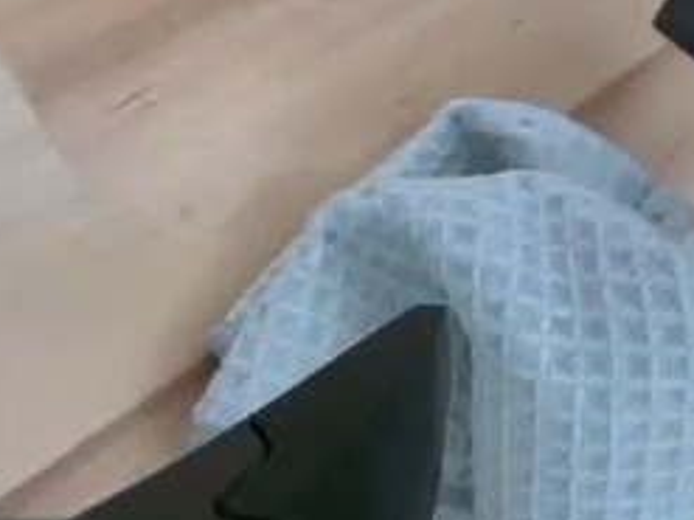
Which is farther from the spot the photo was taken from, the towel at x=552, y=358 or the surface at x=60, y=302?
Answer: The surface at x=60, y=302
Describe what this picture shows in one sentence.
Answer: A black gripper is over a crumpled light blue-grey waffle-textured cloth lying on a wooden surface.
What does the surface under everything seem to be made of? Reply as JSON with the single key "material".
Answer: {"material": "wood"}
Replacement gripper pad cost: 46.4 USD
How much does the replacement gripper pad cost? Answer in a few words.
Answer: 46.4 USD
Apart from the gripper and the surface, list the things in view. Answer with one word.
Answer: Cloth
